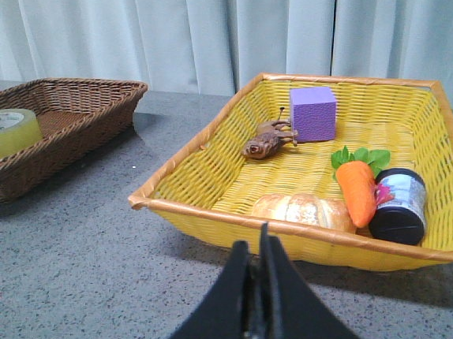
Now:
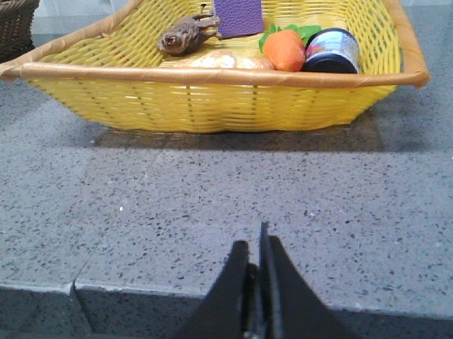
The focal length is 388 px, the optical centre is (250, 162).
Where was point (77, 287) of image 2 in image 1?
out of view
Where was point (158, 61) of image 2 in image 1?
[241, 164]
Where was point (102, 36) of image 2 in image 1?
[200, 148]
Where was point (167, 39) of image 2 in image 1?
[251, 148]
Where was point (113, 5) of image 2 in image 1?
[200, 88]
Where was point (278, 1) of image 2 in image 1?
[350, 108]
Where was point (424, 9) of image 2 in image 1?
out of view
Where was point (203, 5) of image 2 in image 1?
[281, 109]
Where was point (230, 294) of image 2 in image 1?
on the gripper
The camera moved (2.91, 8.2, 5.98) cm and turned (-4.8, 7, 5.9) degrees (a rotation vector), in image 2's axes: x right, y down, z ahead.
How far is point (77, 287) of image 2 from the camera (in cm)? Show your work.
In image 1: out of view, so can't triangulate
Depth ≈ 19.1 cm
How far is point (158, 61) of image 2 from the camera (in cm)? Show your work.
In image 1: (241, 164)
Lens distortion: small
Corrected for the turn = (241, 164) rotated by (4.8, -7, -5.9) degrees = (192, 135)
Disparity in y = 135 − 61 = 74 px
Pixels from centre = 135 − 162 = -27 px
Depth = (focal length × move down − pixels from centre × move ahead) / disparity = (388 × 8.2 − (-27) × 5.98) / 74 = (3181.6 − (-161.46)) / 74 = 3343.06 / 74 = 45.2 cm
